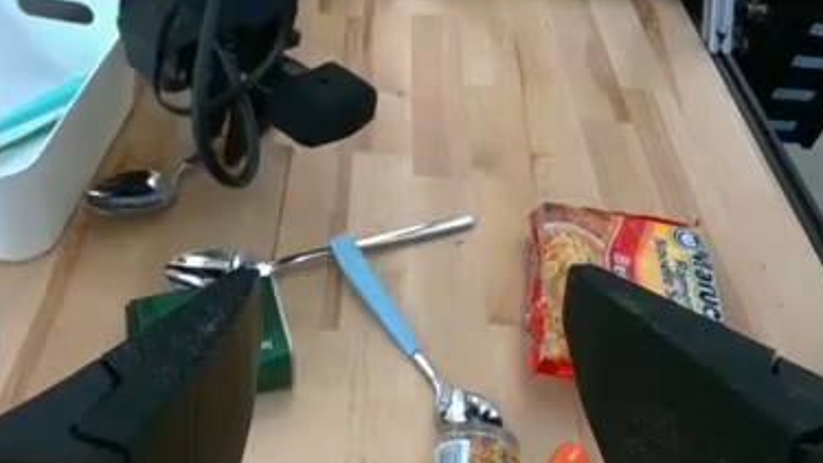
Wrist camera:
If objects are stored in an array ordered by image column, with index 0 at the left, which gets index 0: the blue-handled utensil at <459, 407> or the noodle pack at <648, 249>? the blue-handled utensil
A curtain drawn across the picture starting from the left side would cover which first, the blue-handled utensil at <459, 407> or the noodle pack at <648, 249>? the blue-handled utensil
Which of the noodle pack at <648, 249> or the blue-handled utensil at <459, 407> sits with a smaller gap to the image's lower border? the blue-handled utensil
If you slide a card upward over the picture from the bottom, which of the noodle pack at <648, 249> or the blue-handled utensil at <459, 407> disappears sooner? the blue-handled utensil
